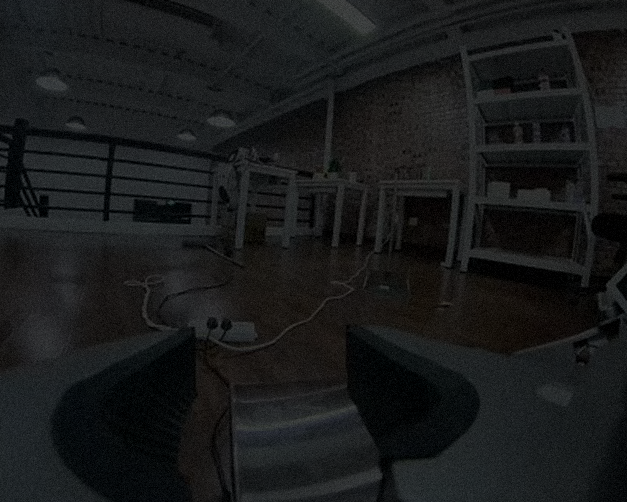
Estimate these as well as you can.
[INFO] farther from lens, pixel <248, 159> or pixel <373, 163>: Pixel <373, 163>
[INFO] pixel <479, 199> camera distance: 1.73 meters
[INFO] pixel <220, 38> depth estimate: 2.45 meters
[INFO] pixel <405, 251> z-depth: 2.67 meters
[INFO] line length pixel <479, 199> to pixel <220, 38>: 3.85 meters
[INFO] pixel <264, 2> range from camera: 1.91 meters
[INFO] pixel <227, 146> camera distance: 5.87 meters
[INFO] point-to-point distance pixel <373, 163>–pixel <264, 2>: 2.54 meters
